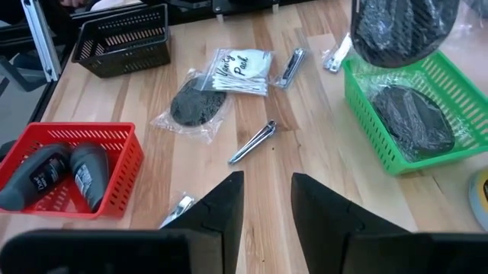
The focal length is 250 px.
Q: Checking alignment with the green tray at pixel x=436, y=77: does the arm go left or right?
A: right
Q: Where do I need to move, side to side and up and down, to be pointing at the red tray at pixel x=63, y=204? Roughly is fine.
A: left: 9 inches; down: 5 inches
Q: Please estimate how far the green tray at pixel x=436, y=77 lies ahead of the gripper tips along its pointing axis. Roughly is fine.
A: 8 inches
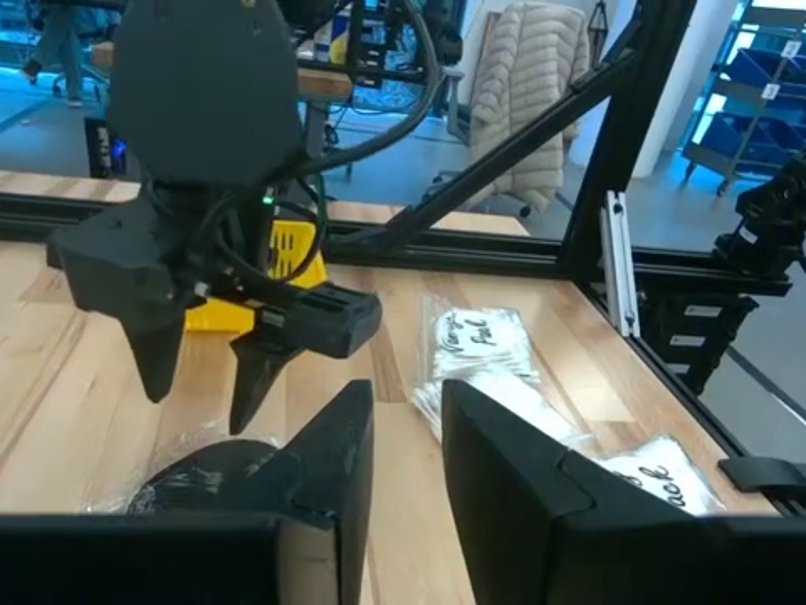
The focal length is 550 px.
Q: Checking alignment with the yellow tray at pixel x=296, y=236: does the arm go left or right?
A: left
Q: Please estimate how far the yellow tray lies ahead of the gripper tips along its pointing axis. Roughly is fine.
A: 16 inches
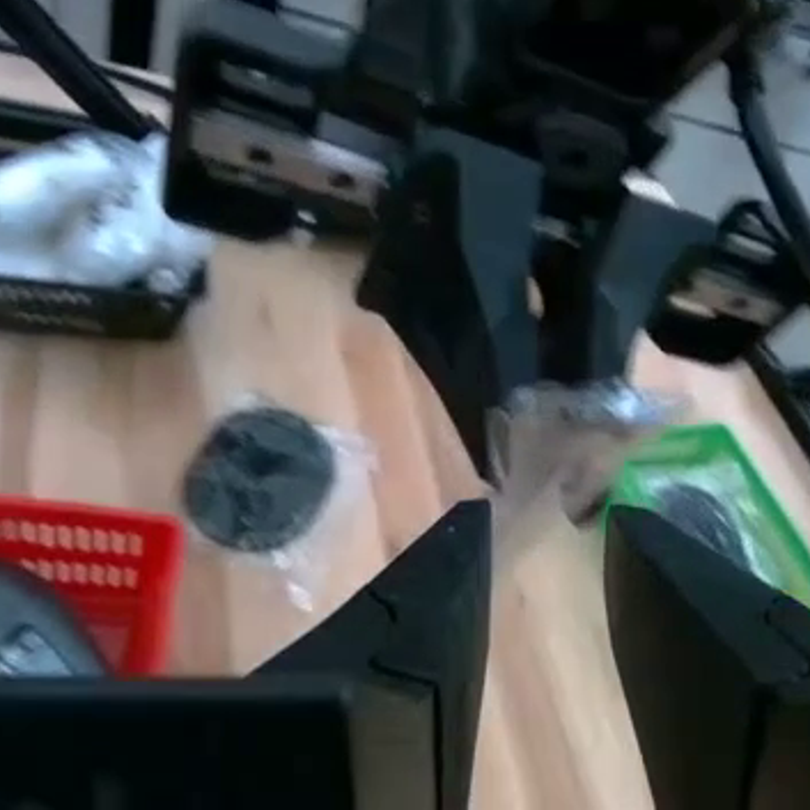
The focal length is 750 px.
Q: Checking alignment with the dark grey puck at pixel x=260, y=473: does the arm go left or right?
A: left
Q: Please estimate how far the dark grey puck at pixel x=260, y=473 lies ahead of the gripper tips along its pointing axis. Roughly is fine.
A: 11 inches
